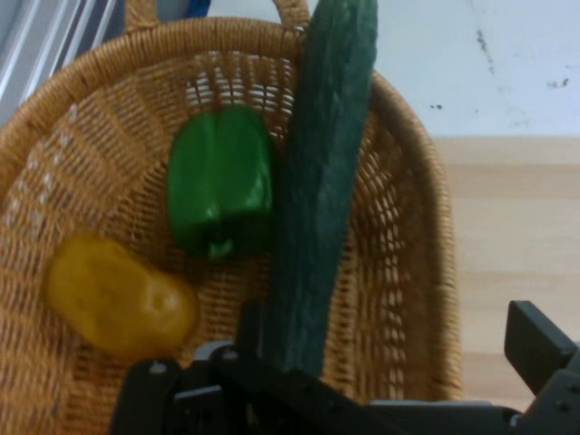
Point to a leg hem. not visible
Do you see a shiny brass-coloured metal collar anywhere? no
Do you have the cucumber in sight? yes
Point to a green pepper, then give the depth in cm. (221,182), 28.8 centimetres
